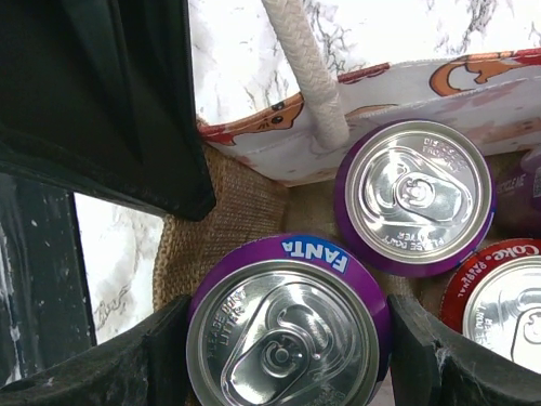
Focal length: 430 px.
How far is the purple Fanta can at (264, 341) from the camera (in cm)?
12.1
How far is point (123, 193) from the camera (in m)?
0.111
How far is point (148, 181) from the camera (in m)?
0.118
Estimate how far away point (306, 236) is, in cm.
12.9
